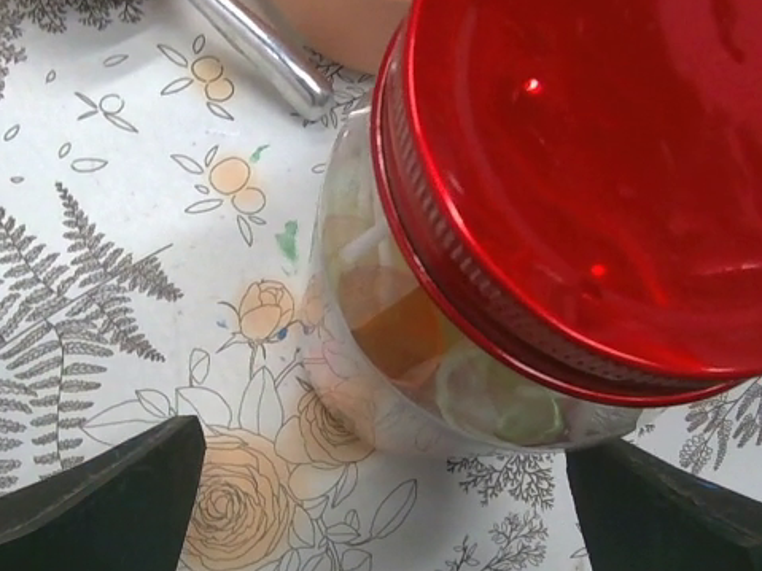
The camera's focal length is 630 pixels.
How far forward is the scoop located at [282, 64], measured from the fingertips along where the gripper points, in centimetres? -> 10 cm
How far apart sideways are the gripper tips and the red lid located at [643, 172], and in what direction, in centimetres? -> Right 3 cm
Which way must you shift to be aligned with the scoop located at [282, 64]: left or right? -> Left
